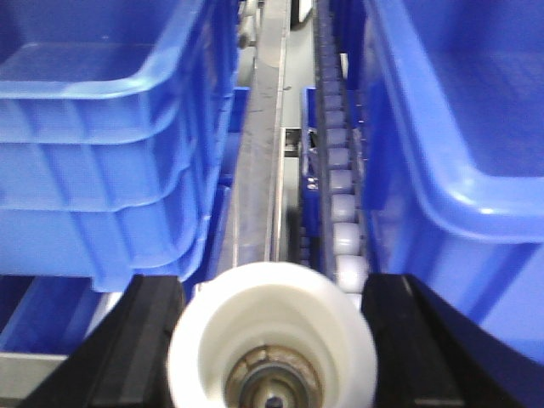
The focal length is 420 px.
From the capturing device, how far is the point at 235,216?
0.354 meters

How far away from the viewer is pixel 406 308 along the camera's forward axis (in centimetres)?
9.4

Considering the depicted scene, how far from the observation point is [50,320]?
0.770m

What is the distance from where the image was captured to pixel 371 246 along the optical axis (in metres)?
0.351

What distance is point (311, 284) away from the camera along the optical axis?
3.94 inches

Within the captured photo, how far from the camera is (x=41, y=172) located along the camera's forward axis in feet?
0.790

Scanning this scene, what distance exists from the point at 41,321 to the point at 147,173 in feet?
2.132

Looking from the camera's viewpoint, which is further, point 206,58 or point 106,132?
point 206,58

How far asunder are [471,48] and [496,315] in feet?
1.420

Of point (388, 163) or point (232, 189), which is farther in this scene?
point (232, 189)

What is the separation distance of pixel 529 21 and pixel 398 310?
0.561 meters

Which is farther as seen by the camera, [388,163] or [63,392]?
[388,163]

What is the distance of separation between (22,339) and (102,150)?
619 millimetres

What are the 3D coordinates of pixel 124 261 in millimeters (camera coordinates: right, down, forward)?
(-104, 50, 295)

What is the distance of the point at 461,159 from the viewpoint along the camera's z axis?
167 mm

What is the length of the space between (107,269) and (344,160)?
26.7cm

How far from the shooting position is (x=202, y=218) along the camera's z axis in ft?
1.147

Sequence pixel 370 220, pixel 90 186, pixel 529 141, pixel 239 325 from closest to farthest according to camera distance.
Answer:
pixel 239 325 → pixel 90 186 → pixel 370 220 → pixel 529 141

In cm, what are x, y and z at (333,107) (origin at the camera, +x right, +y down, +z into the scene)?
(7.8, -10.5, 52.6)

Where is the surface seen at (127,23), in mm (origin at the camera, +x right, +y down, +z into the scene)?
(-197, -228, 569)

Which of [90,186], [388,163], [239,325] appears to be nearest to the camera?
[239,325]

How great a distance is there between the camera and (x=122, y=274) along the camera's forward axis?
309mm

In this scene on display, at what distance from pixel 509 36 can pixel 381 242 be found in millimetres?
384
